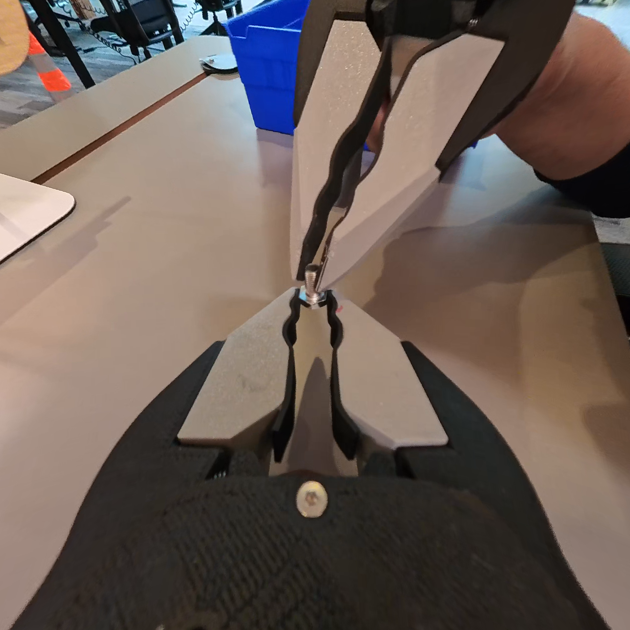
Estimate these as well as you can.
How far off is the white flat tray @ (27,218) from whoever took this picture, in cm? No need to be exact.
Estimated at 27 centimeters.
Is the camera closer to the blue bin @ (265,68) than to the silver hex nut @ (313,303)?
no
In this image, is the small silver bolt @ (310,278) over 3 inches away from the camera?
yes
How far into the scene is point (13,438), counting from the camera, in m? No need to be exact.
Estimated at 0.16 meters.
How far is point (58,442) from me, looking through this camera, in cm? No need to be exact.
Approximately 16 centimeters.
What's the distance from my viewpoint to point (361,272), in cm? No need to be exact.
Roughly 23 centimeters from the viewpoint.
